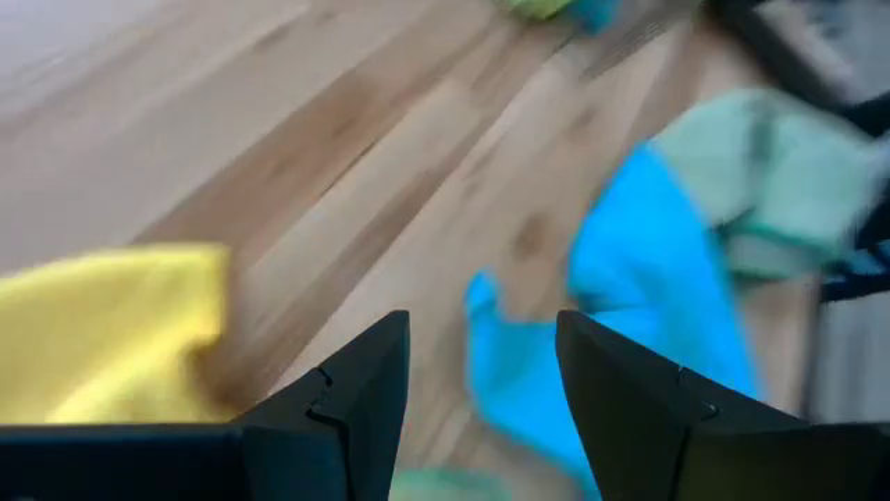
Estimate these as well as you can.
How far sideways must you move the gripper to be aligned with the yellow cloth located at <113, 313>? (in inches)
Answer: 5.7 in to the left
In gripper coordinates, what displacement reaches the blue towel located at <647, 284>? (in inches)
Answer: 4.5 in to the right, then 2.3 in down, then 6.4 in forward
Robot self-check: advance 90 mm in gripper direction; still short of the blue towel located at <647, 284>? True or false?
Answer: true
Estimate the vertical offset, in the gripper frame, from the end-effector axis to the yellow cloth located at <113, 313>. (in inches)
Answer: 1.1 in down
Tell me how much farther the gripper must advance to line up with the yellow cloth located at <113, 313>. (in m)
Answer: 0.064 m
